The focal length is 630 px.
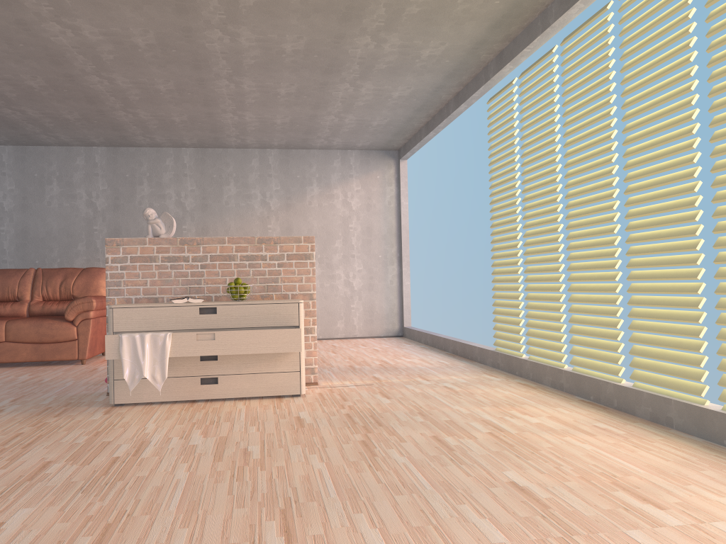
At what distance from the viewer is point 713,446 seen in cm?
260

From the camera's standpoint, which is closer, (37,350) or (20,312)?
(37,350)

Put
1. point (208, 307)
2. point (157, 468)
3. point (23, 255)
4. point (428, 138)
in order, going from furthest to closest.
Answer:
1. point (23, 255)
2. point (428, 138)
3. point (208, 307)
4. point (157, 468)

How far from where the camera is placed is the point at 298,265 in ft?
14.6

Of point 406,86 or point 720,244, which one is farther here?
point 406,86

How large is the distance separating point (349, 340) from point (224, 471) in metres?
5.57

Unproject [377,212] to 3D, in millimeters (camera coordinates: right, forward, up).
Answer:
(191, 8273, 779)

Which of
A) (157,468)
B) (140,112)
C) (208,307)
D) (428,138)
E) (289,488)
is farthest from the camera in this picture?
(428,138)

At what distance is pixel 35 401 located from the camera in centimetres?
405

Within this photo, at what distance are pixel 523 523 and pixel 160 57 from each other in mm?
4284

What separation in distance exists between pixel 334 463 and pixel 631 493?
1.08 meters

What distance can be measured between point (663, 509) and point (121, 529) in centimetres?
162

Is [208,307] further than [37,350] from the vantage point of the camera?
No

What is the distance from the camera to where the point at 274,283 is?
174 inches

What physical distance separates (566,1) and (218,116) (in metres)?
3.80

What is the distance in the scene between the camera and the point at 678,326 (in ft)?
9.62

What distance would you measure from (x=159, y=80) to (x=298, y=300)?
2.60m

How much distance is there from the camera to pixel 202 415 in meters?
3.48

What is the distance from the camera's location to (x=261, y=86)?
5547mm

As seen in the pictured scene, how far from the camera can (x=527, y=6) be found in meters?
4.04

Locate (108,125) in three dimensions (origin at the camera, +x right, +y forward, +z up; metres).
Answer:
(-2.73, 6.73, 1.57)

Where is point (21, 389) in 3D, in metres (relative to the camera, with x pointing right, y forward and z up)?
(-2.46, 4.54, -0.85)

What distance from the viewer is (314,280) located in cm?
446
